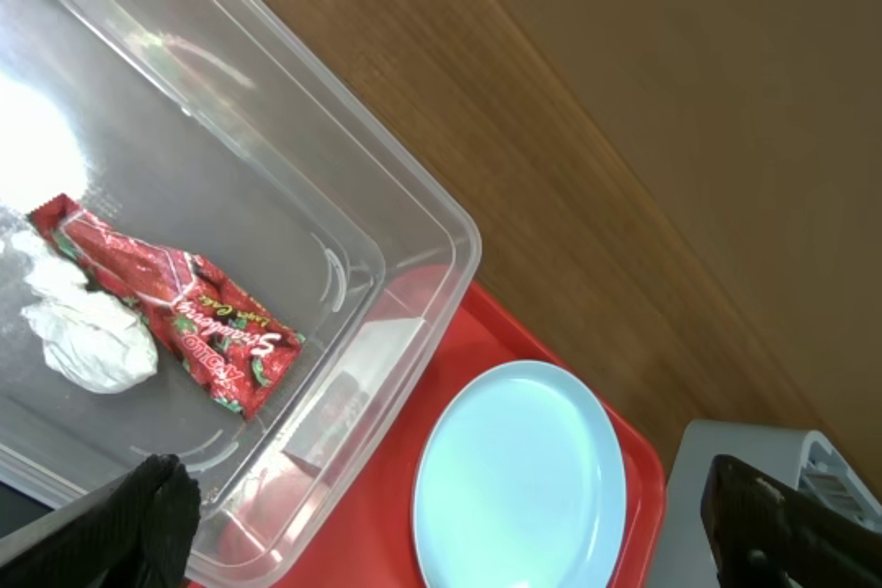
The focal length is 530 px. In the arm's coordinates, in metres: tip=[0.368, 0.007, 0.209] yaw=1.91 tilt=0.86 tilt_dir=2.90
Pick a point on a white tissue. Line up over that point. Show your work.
White tissue: pixel (98, 345)
Spot straight below the gripper: (219, 438)
Error right in the image ≈ -0.059 m
Error up in the image ≈ 0.040 m
Image right, in the arm's axes = (cos(yaw), sin(yaw)) = (cos(1.91), sin(1.91)) = (-0.333, 0.943)
Image up, in the arm's axes = (-sin(yaw), cos(yaw)) = (-0.943, -0.333)
Move = error right × image right + error up × image up = -0.059 × (-0.333, 0.943) + 0.040 × (-0.943, -0.333) = (-0.018, -0.069) m
Goal = tip + move = (0.368, 0.007) + (-0.018, -0.069) = (0.350, -0.062) m
Length of the move = √((-0.018)² + (-0.069)²) = 0.071 m
Lined up to begin with (within 0.02 m)? 0.071 ≥ 0.02, so no
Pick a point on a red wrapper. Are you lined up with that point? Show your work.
Red wrapper: pixel (237, 348)
Spot straight below the gripper: (219, 438)
Error right in the image ≈ 0.002 m
Error up in the image ≈ 0.045 m
Image right, in the arm's axes = (cos(yaw), sin(yaw)) = (cos(1.91), sin(1.91)) = (-0.333, 0.943)
Image up, in the arm's axes = (-sin(yaw), cos(yaw)) = (-0.943, -0.333)
Move = error right × image right + error up × image up = 0.002 × (-0.333, 0.943) + 0.045 × (-0.943, -0.333) = (-0.043, -0.013) m
Goal = tip + move = (0.368, 0.007) + (-0.043, -0.013) = (0.325, -0.006) m
Length of the move = √((-0.043)² + (-0.013)²) = 0.045 m
Lined up (within 0.02 m)? 0.045 ≥ 0.02, so no
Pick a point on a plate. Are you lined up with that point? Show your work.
Plate: pixel (520, 492)
Spot straight below the gripper: (219, 438)
Error right in the image ≈ 0.203 m
Error up in the image ≈ -0.039 m
Image right, in the arm's axes = (cos(yaw), sin(yaw)) = (cos(1.91), sin(1.91)) = (-0.333, 0.943)
Image up, in the arm's axes = (-sin(yaw), cos(yaw)) = (-0.943, -0.333)
Move = error right × image right + error up × image up = 0.203 × (-0.333, 0.943) + (-0.039) × (-0.943, -0.333) = (-0.031, 0.204) m
Goal = tip + move = (0.368, 0.007) + (-0.031, 0.204) = (0.337, 0.211) m
Length of the move = √((-0.031)² + 0.204²) = 0.206 m
Lined up (within 0.02 m)? 0.206 ≥ 0.02, so no
